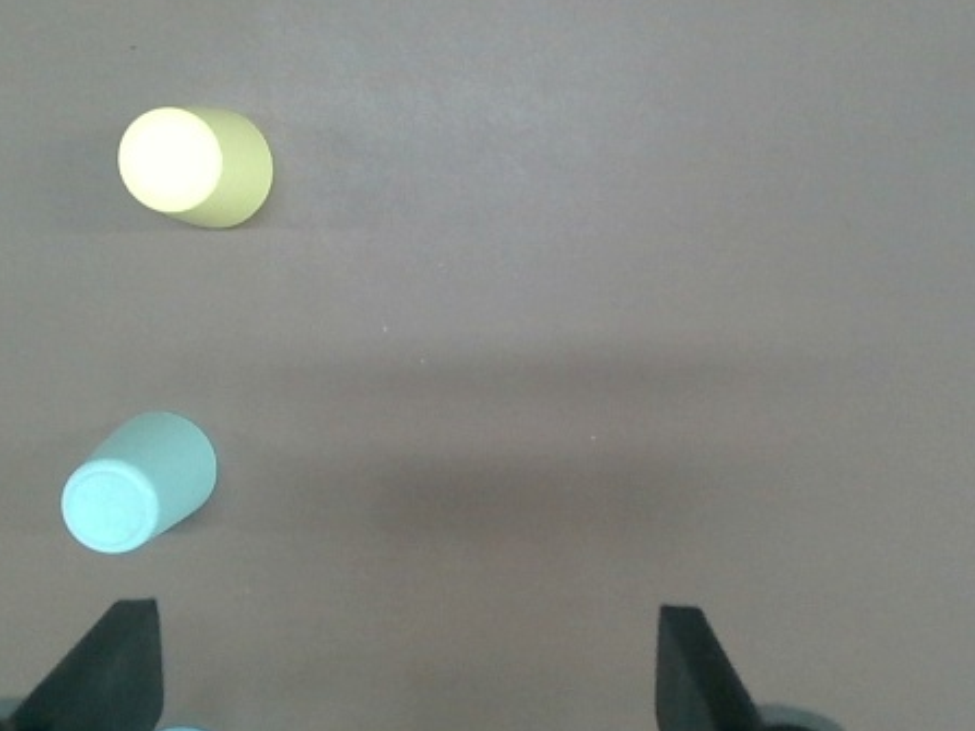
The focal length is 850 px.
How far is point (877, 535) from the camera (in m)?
0.564
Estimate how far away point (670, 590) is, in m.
0.569
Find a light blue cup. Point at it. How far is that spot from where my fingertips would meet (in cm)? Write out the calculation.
Where the fingertips would meet: pixel (418, 625), depth ≈ 16.4 cm
Light blue cup: pixel (151, 472), depth ≈ 48.9 cm
Forward = object depth - fingertip depth = 48.9 - 16.4 = 32.5 cm
Right of the fingertips ≈ -17.7 cm
Down from the fingertips ≈ 3.0 cm
Straight-line distance = √(forward² + right² + down²) = √(32.5² + (-17.7)² + 3.0²) = 37.1 cm
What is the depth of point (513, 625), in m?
0.573
